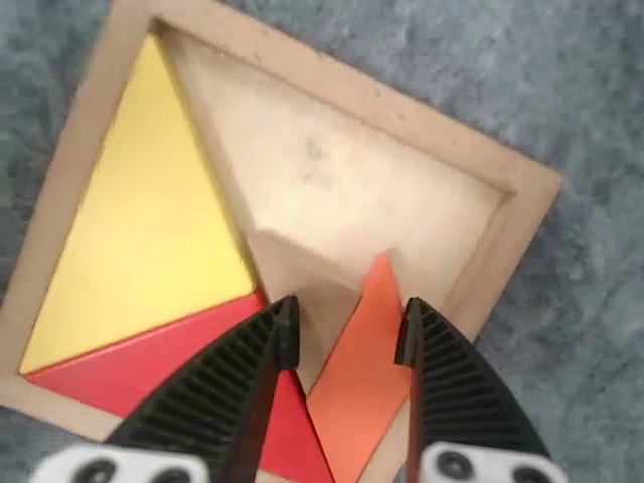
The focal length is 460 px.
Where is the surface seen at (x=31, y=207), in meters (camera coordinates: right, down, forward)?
(-0.080, -0.008, 0.128)

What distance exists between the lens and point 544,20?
121 mm

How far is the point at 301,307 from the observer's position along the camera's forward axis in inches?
5.20

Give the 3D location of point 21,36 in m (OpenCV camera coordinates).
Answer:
(-0.077, -0.052, 0.120)

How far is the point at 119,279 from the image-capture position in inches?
5.00

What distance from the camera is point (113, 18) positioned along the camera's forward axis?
4.46 inches

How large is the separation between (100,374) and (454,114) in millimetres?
124

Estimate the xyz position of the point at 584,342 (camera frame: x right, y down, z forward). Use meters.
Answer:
(0.081, 0.032, 0.139)

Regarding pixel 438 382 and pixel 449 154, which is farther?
pixel 449 154

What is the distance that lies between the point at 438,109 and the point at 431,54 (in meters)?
0.014

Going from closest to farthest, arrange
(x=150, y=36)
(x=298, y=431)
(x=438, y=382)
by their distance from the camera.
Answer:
(x=438, y=382) → (x=150, y=36) → (x=298, y=431)

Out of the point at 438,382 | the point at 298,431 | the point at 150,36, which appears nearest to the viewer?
the point at 438,382

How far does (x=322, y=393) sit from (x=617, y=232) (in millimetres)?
97

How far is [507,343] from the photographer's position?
139 millimetres

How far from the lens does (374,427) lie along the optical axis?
13.5 cm

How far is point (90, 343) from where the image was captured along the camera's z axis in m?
0.131

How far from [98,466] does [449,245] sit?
0.327ft

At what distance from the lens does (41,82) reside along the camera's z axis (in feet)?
0.399

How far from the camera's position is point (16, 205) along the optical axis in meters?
0.128

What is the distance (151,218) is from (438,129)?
0.080 metres

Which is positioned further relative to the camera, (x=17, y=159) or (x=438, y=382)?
(x=17, y=159)

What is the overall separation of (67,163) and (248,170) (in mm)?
46

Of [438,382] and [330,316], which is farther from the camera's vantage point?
[330,316]
